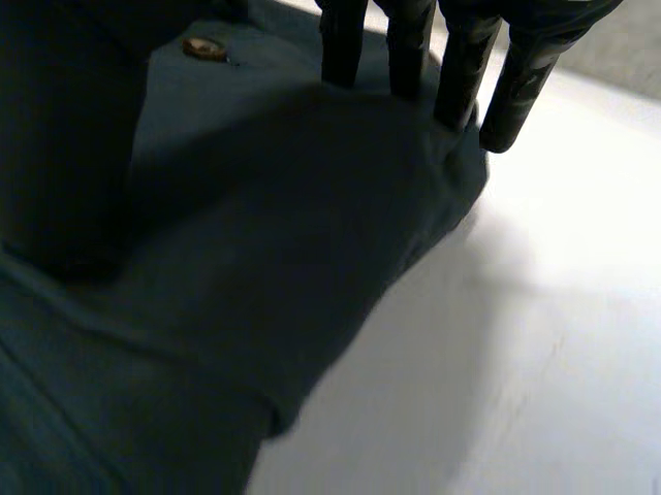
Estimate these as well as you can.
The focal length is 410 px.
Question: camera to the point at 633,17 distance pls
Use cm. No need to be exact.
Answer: 49 centimeters

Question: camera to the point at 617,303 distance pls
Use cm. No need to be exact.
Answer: 18 centimeters

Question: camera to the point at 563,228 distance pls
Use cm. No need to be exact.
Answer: 22 centimeters

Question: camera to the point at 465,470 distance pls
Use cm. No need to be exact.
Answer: 11 centimeters

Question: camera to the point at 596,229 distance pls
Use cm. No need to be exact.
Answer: 23 centimeters

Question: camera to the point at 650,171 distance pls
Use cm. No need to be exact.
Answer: 31 centimeters

